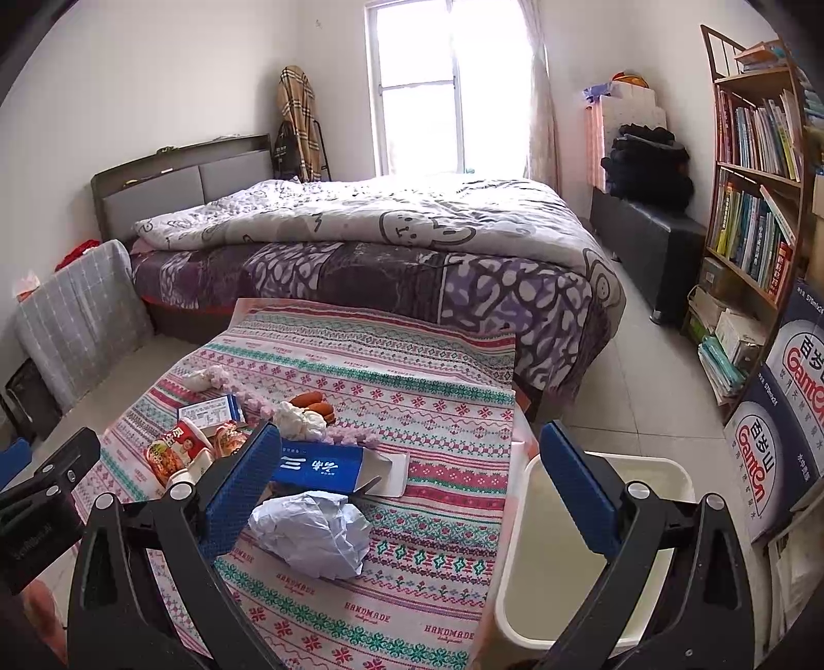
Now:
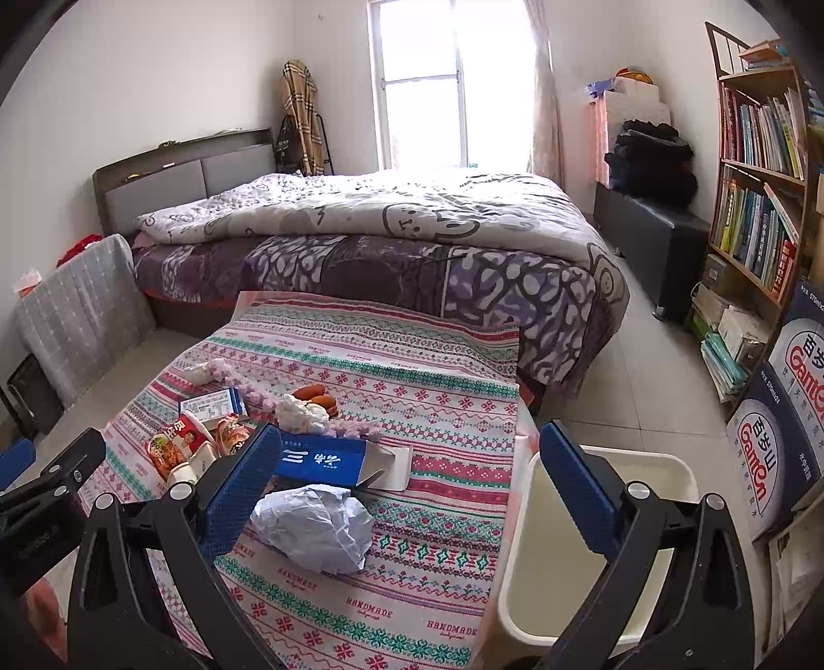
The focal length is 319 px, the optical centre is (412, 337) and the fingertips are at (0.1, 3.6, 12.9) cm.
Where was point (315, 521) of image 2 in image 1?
[313, 527]
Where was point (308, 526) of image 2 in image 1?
[306, 532]
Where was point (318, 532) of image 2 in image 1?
[316, 538]
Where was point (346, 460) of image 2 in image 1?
[343, 467]
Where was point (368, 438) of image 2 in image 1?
[366, 445]
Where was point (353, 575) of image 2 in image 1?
[351, 580]
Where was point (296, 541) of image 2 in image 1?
[295, 547]
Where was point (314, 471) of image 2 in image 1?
[312, 478]
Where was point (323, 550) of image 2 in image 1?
[321, 556]
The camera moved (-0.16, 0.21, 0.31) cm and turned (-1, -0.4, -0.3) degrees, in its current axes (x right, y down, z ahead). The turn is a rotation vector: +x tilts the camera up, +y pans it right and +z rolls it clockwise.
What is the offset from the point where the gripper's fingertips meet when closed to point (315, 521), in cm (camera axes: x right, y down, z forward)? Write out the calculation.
In image 1: (313, 527)
Lens distortion: too large to triangulate
Depth ≈ 21.9 cm
Right of the camera ≈ -7.8 cm
Down from the camera ≈ 15.0 cm
From the fingertips = (right, down, depth) - fingertips = (-7.8, 15.0, 21.9) - (0.1, 3.6, 12.9) = (-7.9, 11.4, 9.0) cm
Between the fingers? no
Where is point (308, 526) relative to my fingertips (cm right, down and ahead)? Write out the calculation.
In image 1: (306, 532)
Lens distortion: too large to triangulate
Depth ≈ 21.9 cm
Right of the camera ≈ -8.6 cm
Down from the camera ≈ 15.7 cm
From the fingertips = (right, down, depth) - fingertips = (-8.6, 15.7, 21.9) - (0.1, 3.6, 12.9) = (-8.7, 12.1, 9.0) cm
Between the fingers? no
